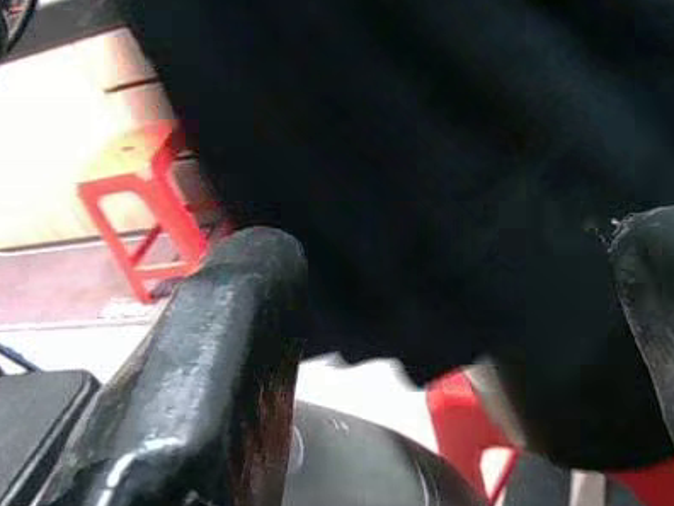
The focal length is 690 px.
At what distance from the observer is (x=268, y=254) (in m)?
0.08

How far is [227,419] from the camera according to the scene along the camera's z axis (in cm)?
6.0

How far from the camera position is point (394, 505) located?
0.39m

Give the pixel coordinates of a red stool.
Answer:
(145, 198)

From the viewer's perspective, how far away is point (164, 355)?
65 mm

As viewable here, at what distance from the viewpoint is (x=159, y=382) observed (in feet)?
0.20

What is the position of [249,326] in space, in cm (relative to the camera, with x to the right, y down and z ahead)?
(-0.8, 0.7, 6.9)

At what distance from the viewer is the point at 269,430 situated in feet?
0.23

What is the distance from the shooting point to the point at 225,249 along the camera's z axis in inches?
3.36

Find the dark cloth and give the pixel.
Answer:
(434, 94)

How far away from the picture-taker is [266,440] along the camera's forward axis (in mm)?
68
